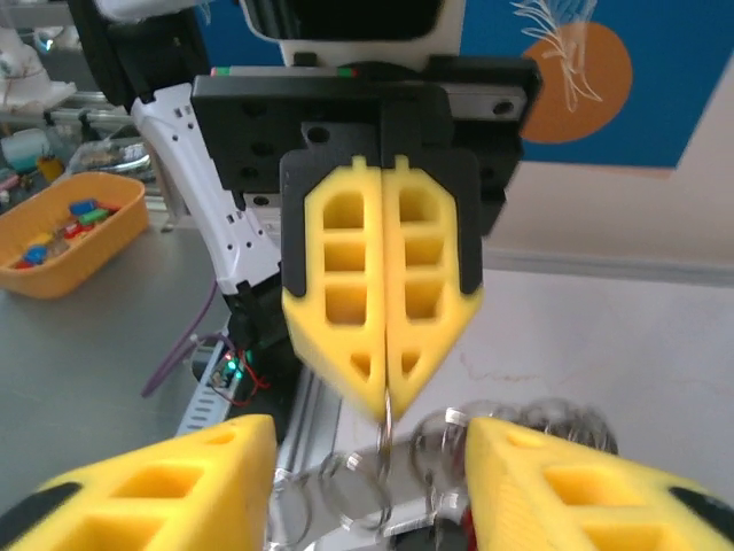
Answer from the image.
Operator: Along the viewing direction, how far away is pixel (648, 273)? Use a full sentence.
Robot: Pixel (648, 273) lies at roughly 0.721 metres from the camera.
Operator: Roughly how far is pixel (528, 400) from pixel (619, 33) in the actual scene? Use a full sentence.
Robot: Measured point to point, pixel (528, 400) and pixel (619, 33) are 0.456 metres apart.
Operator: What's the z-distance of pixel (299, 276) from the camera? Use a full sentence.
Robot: Pixel (299, 276) appears at a camera distance of 0.110 metres.
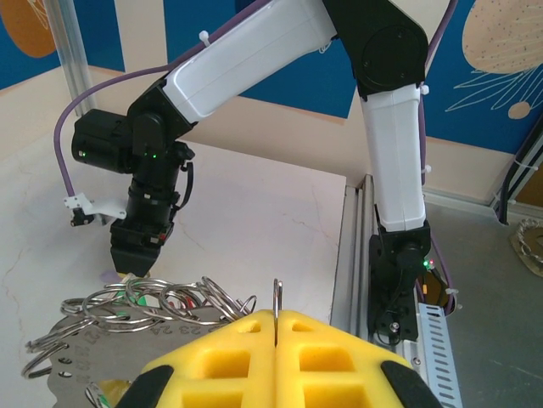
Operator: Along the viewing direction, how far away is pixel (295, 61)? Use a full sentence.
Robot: Pixel (295, 61) lies at roughly 0.672 metres from the camera.
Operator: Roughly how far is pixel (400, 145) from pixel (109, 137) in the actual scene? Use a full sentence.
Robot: Measured point to point, pixel (400, 145) and pixel (109, 137) are 0.323 metres apart.
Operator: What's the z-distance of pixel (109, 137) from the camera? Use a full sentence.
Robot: Pixel (109, 137) appears at a camera distance of 0.375 metres.
